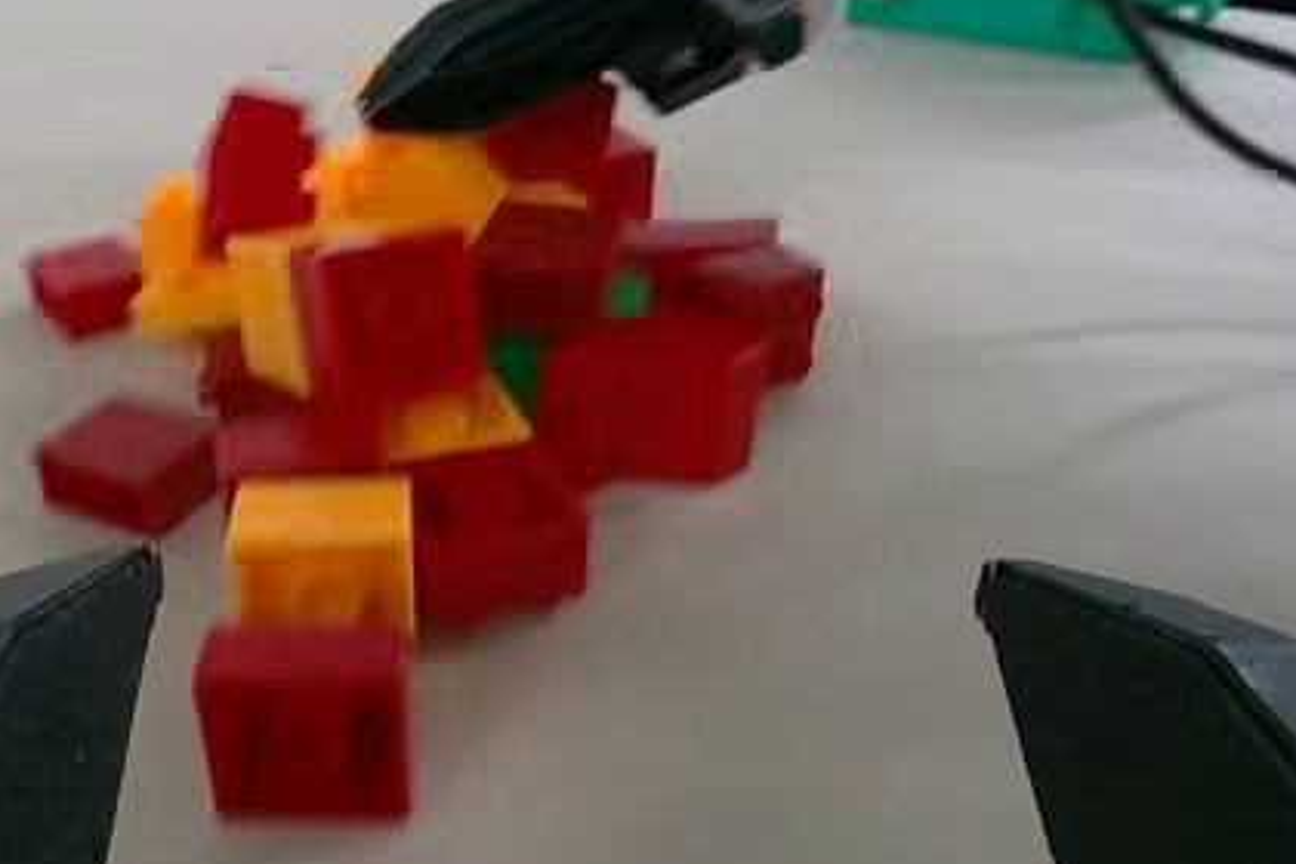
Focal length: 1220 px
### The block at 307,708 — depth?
7 in.

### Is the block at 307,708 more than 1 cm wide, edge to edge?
Yes.

